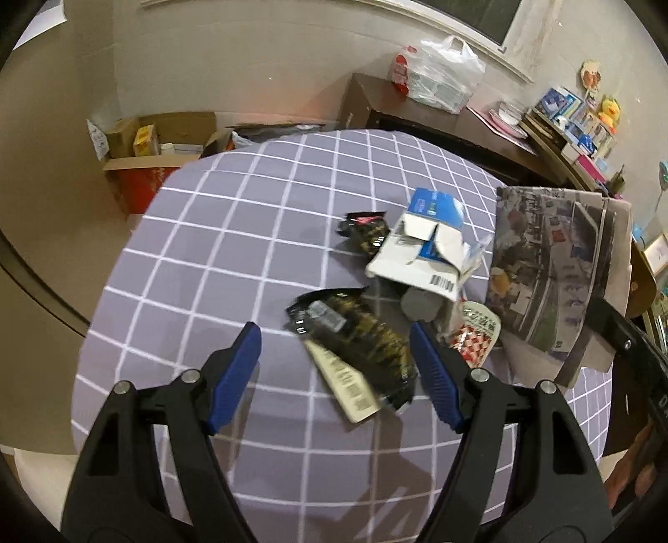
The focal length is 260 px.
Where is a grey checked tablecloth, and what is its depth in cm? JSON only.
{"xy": [234, 233], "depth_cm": 17.1}
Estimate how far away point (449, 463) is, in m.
0.11
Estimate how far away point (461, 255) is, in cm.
15.1
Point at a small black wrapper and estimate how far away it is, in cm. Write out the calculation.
Pixel: (362, 229)
Edges: (349, 212), (383, 241)
Size in the image = sqrt((383 - 349)^2 + (241 - 212)^2) = 45 px
Actual size: about 3.1 cm
Depth = focal length * actual size / size in the image = 260 * 3.1 / 45 = 17.9 cm
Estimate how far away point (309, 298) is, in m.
0.14
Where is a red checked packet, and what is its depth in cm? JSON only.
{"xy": [476, 335], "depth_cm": 14.5}
